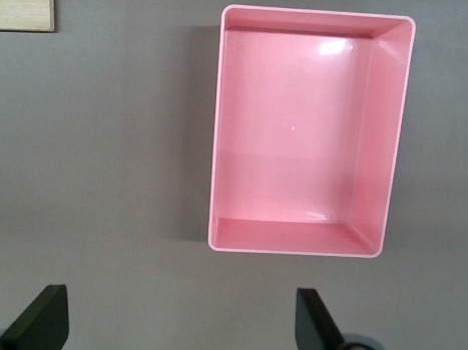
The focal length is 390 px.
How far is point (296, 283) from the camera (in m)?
0.646
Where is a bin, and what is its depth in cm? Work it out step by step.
Pixel: (294, 238)
Opposite edges: (303, 254), (318, 11)
Size in pixels = sqrt((318 - 303)^2 + (254 - 11)^2) = 243 px
Real size: about 32.4 cm
Depth = focal length * real size / size in pixels = 390 * 32.4 / 243 = 52.0 cm
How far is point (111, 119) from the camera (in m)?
0.591
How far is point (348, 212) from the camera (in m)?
0.620
